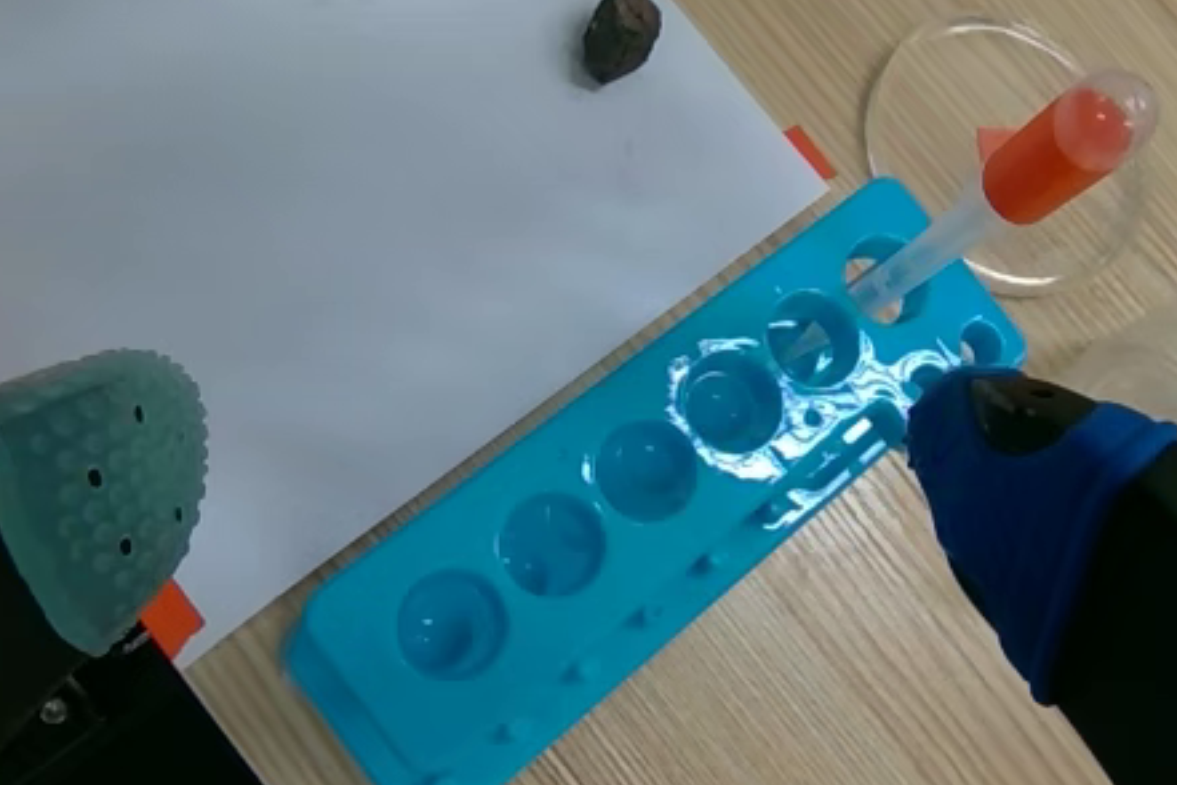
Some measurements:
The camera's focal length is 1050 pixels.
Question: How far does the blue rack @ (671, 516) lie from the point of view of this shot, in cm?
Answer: 19.7 cm

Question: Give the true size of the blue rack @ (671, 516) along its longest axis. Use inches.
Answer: 5.6 in

